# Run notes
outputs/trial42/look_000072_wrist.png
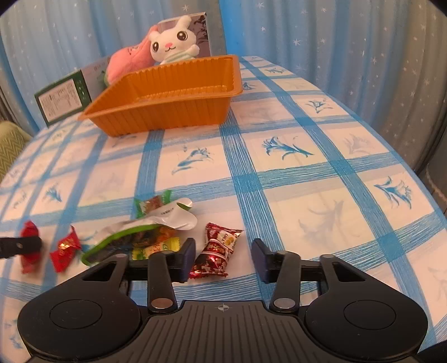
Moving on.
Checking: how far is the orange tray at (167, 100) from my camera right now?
Its depth is about 25.4 centimeters.
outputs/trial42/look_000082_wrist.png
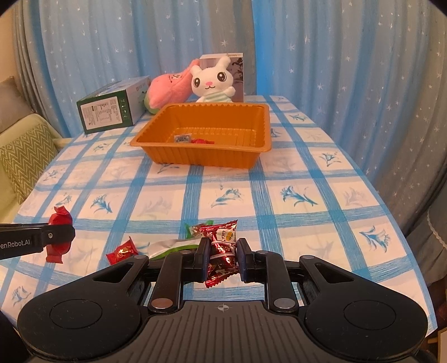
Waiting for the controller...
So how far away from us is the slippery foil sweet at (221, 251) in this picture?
Its depth is about 13.1 centimeters.
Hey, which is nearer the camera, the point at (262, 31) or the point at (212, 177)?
The point at (212, 177).
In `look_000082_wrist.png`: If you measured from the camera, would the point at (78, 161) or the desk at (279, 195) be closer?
The desk at (279, 195) is closer to the camera.
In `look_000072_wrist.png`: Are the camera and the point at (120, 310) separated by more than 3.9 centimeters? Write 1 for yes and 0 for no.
1
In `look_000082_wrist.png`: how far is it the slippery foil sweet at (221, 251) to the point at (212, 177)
Roughly 26.5 centimeters.
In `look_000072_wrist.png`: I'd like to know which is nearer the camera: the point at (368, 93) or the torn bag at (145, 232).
The torn bag at (145, 232), I think.
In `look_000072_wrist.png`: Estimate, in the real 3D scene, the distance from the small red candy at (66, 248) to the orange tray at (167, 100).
Just about 22.1 centimeters.
